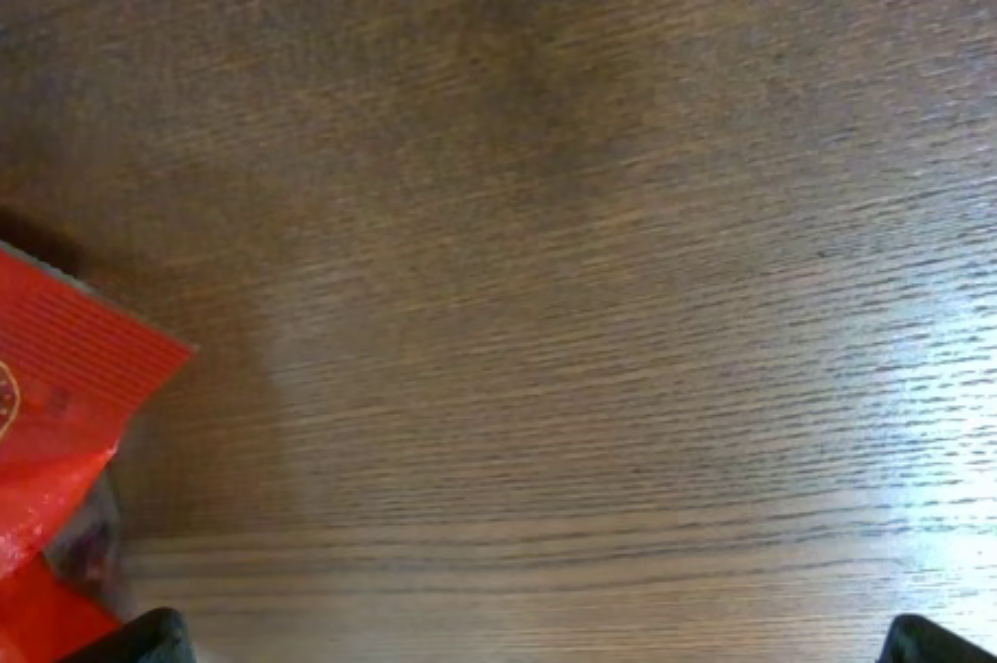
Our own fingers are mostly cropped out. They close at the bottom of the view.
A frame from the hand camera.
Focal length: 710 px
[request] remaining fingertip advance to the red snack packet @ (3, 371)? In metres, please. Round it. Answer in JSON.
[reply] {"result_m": 0.07}
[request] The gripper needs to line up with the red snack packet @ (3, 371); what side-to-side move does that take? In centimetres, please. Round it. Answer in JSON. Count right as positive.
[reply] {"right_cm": -12}
